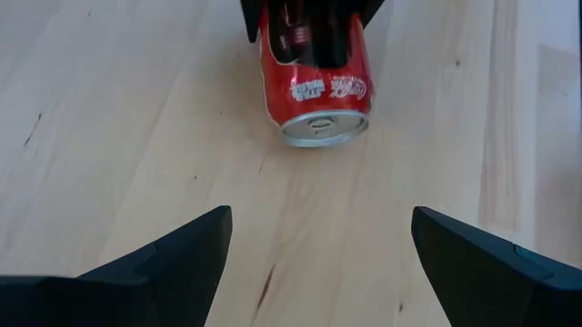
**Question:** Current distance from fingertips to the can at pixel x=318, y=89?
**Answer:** ~7.6 centimeters.

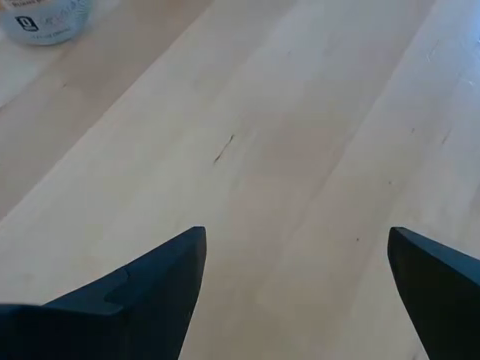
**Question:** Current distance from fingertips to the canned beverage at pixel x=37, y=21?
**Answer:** ~19.8 centimeters.

